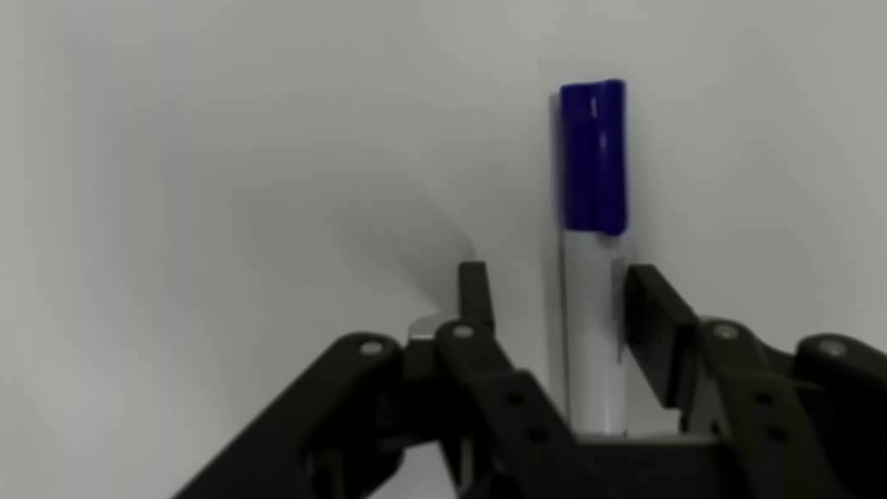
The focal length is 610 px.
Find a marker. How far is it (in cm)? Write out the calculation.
Position in the image: (590, 100)
Edge pixels: (562, 257), (622, 256)
Span in the image = √((622 − 562)² + (257 − 256)²) = 60 px
Physical span ≈ 1.6 cm
Distance = focal length × physical span / span in the image = 610 × 1.6 / 60 = 16.3 cm
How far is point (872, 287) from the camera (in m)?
0.174
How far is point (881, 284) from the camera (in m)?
0.174
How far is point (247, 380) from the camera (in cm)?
17.6
